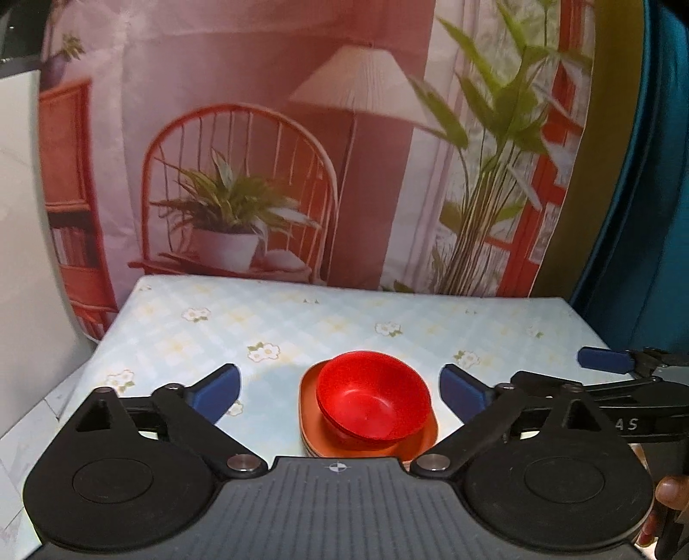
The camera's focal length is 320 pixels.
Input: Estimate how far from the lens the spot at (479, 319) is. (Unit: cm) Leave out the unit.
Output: 56.7
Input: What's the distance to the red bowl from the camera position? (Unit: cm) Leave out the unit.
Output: 34.8
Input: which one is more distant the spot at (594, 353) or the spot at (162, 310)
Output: spot at (162, 310)
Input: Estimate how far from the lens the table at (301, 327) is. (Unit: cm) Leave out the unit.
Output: 48.7
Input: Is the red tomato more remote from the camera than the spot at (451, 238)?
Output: Not in view.
